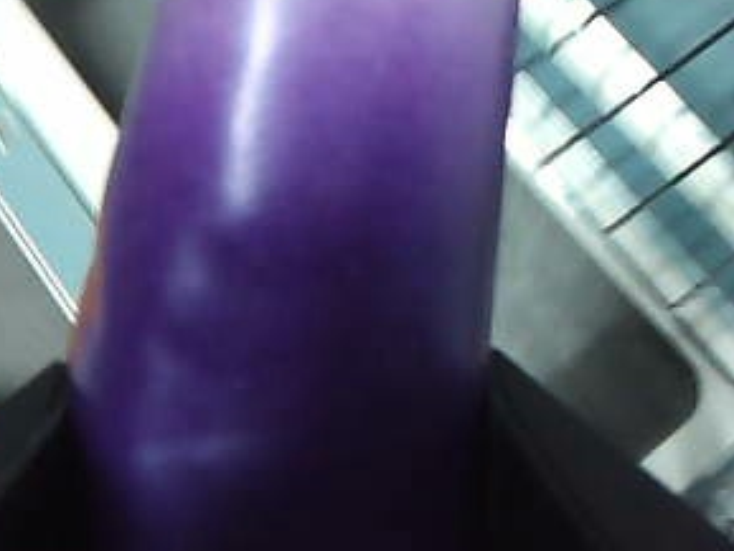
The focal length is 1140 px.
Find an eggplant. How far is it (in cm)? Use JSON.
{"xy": [313, 229], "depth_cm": 9.6}
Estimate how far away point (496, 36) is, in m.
0.106
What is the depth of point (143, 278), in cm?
10.1
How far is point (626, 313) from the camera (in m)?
0.356
